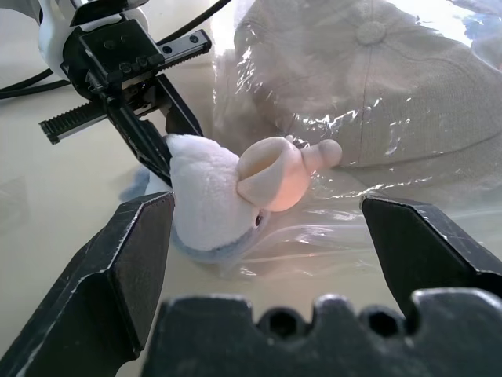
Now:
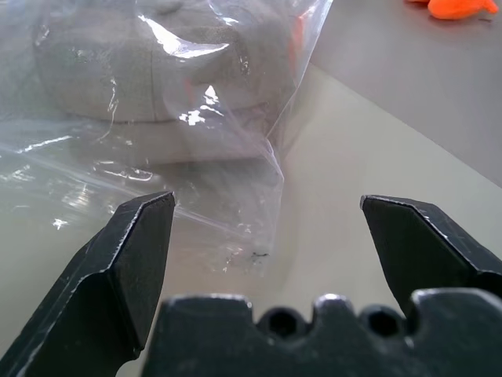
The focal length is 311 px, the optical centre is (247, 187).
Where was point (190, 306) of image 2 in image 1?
on the gripper
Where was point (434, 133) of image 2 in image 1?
out of view
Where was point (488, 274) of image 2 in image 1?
on the gripper
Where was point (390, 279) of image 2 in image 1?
on the gripper
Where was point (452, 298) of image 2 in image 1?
on the gripper
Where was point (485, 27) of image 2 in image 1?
out of view
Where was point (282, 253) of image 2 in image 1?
hidden
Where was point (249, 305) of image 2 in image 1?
on the gripper
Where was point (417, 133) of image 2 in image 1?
out of view
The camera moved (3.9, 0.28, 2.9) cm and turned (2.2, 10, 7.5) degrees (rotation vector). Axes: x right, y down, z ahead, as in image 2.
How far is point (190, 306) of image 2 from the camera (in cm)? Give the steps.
Match in image 1: it moves with the camera, so can't triangulate
Depth ~ 5.3 cm
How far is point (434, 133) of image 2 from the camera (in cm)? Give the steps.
Match in image 1: out of view, so can't triangulate
Depth ~ 20.1 cm
